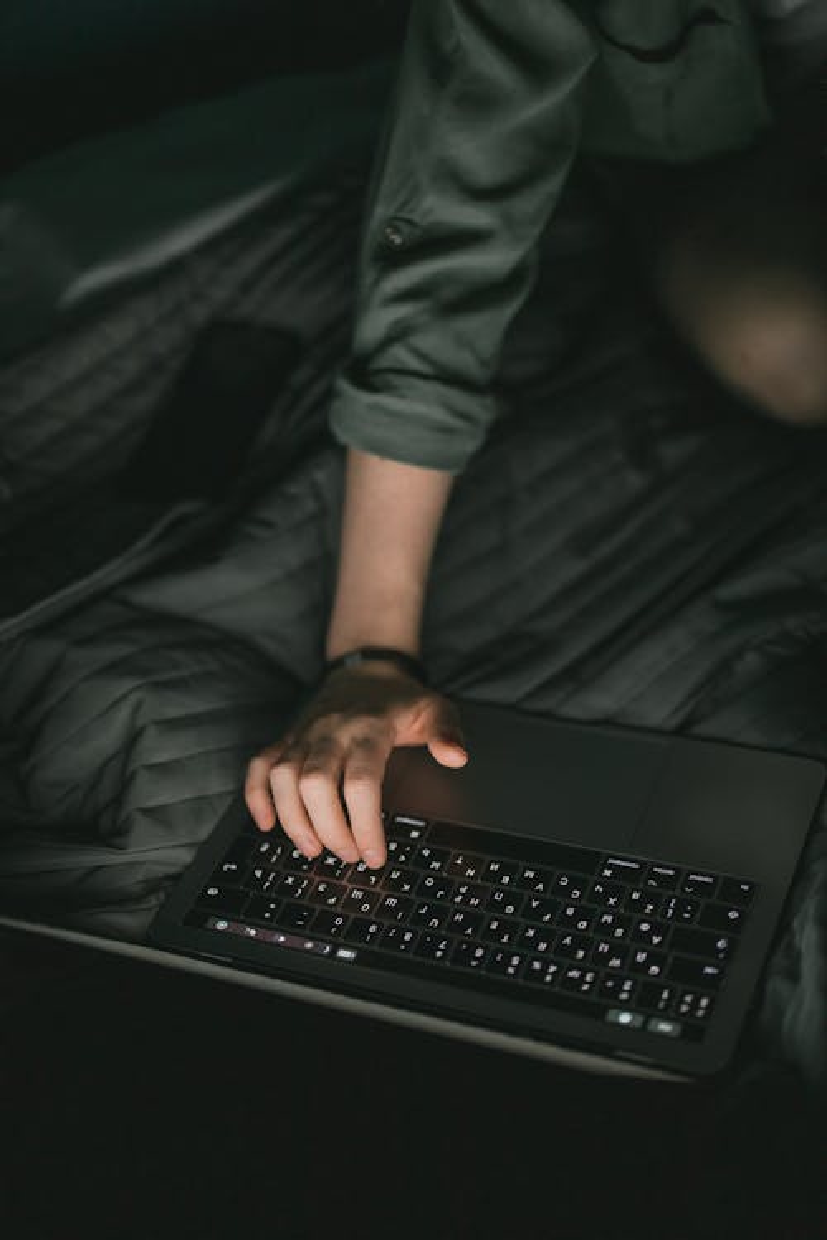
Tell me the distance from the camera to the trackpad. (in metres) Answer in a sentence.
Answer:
The z-distance from the camera to the trackpad is 1.010 metres.
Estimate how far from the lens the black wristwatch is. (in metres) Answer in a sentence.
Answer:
The black wristwatch appears at a camera distance of 1.071 metres.
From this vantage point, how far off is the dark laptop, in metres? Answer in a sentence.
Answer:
Relative to the camera, the dark laptop sits at a depth of 0.945 metres.
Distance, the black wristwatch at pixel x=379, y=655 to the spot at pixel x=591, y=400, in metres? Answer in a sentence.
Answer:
The black wristwatch at pixel x=379, y=655 and the spot at pixel x=591, y=400 are 0.246 metres apart.
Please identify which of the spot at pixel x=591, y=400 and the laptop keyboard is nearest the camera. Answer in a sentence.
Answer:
Of the spot at pixel x=591, y=400 and the laptop keyboard, nearest the camera position is the laptop keyboard.
